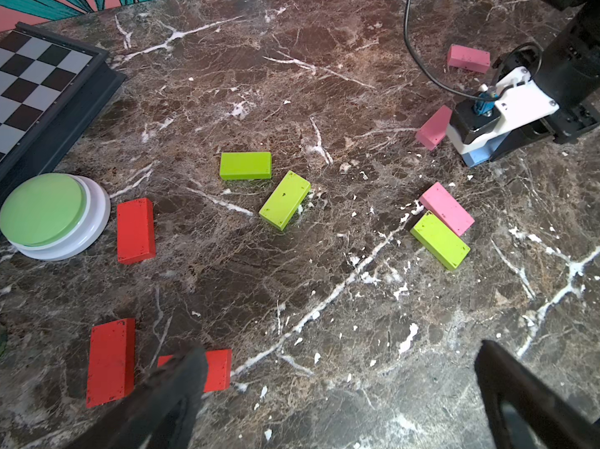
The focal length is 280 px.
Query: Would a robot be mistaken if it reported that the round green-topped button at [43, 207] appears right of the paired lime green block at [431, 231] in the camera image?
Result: yes
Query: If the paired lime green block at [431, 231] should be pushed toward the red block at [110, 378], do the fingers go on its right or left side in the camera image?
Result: right
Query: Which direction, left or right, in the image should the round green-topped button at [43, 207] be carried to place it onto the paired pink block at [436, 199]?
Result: right
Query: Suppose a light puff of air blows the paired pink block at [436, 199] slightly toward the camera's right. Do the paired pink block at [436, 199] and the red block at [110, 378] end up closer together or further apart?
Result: further apart
